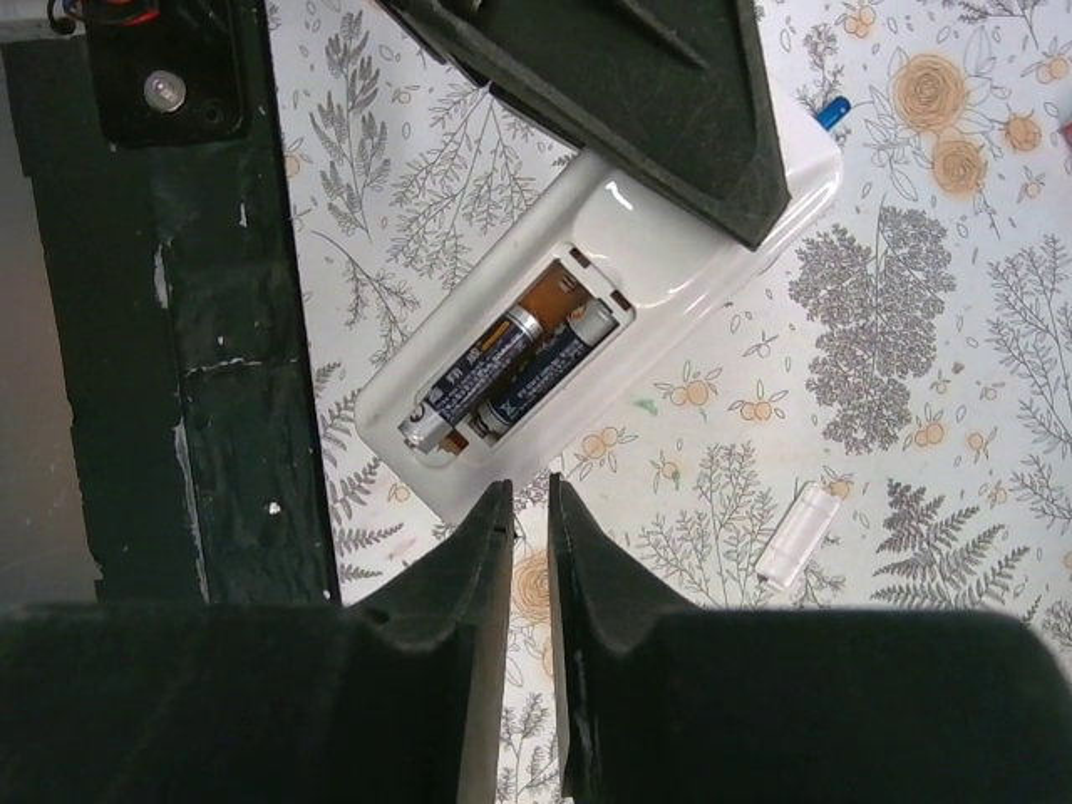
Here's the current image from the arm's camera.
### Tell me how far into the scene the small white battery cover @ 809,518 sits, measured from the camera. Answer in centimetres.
I'd estimate 35.0 centimetres.

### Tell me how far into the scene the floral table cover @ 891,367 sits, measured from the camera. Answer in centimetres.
I'd estimate 34.8 centimetres.

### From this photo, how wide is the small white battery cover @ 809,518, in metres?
I'd put it at 0.023 metres.

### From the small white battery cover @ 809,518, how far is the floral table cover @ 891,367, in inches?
Straight line: 3.6 inches.

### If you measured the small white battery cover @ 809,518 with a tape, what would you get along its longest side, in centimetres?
That's around 5.7 centimetres.

